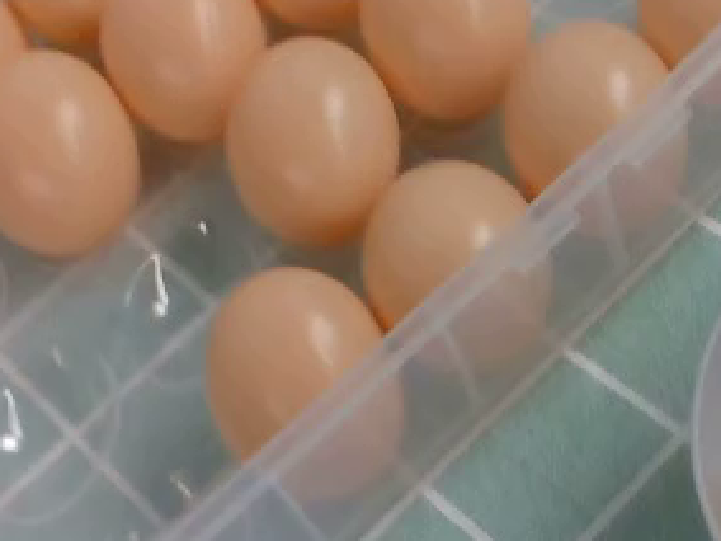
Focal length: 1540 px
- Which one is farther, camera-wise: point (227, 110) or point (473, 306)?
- point (227, 110)
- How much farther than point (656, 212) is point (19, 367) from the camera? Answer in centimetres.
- 5.8 cm
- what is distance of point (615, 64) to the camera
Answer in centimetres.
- 35.4 cm
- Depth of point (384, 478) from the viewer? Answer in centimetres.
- 33.9 cm
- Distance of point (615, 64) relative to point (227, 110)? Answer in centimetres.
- 10.6 cm
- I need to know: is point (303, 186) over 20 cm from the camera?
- yes
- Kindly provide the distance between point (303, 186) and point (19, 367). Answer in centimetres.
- 9.5 cm
